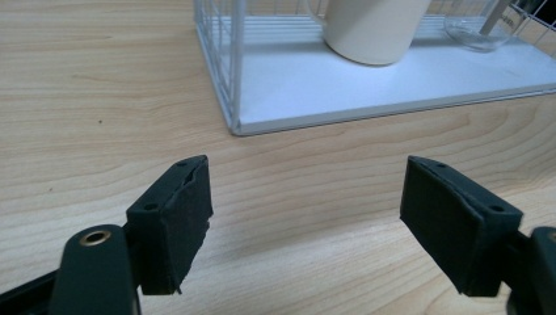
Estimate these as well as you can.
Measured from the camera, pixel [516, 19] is 29 centimeters away.
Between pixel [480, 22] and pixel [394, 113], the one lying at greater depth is pixel [480, 22].
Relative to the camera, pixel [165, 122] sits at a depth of 20 centimeters.
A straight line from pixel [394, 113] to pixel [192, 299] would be 21 centimeters long.
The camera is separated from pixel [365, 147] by 22 centimeters.
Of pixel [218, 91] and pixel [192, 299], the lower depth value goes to pixel [192, 299].
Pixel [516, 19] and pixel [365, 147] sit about 24 centimeters from each other.
